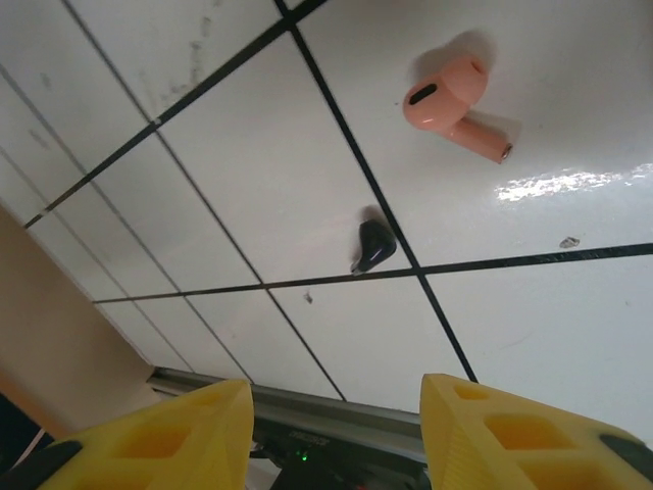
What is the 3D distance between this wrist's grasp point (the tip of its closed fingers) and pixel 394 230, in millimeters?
78

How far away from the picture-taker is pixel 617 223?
0.11m

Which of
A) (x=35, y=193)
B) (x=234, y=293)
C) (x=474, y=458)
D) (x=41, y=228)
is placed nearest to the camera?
(x=474, y=458)

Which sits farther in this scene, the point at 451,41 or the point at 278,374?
the point at 278,374

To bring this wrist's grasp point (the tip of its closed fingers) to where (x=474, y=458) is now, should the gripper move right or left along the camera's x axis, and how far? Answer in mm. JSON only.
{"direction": "right", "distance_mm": 20}

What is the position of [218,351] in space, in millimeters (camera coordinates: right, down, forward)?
(-88, 84, 330)

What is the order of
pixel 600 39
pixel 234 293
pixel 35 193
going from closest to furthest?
pixel 600 39, pixel 234 293, pixel 35 193

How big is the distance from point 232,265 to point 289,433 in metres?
0.18

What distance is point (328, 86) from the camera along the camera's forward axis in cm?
13.1

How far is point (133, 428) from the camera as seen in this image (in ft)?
0.23

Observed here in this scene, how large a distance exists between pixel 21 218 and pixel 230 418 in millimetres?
430

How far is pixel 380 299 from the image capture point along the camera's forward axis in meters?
0.18

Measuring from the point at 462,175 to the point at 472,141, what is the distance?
0.02m

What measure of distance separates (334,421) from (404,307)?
151 mm

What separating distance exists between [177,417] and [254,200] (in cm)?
12.7

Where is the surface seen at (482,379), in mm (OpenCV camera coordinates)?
(70, 58, 180)

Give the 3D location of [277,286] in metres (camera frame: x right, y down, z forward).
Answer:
(-0.027, 0.020, 0.222)

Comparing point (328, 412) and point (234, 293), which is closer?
point (234, 293)

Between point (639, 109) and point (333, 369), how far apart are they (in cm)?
19.9

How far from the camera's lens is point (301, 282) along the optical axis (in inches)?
8.15

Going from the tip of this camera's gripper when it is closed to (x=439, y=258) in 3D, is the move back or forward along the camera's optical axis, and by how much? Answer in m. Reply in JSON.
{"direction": "forward", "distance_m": 0.059}

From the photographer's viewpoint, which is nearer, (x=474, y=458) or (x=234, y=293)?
(x=474, y=458)

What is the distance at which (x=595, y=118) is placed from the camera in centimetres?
9.9

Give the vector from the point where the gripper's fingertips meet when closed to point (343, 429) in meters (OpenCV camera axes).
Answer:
(0.010, 0.095, 0.196)

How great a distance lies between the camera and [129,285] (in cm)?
34.4

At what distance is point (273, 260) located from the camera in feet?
0.68

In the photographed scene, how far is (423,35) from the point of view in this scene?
0.352 feet
